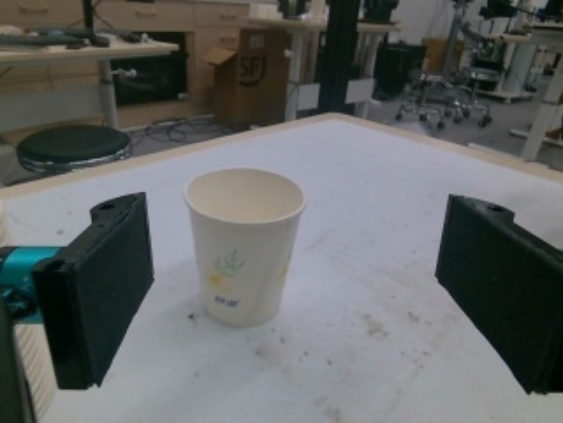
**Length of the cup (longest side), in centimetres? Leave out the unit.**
9.9

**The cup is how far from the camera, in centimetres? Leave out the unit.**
19.8

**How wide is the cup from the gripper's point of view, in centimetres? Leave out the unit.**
5.6

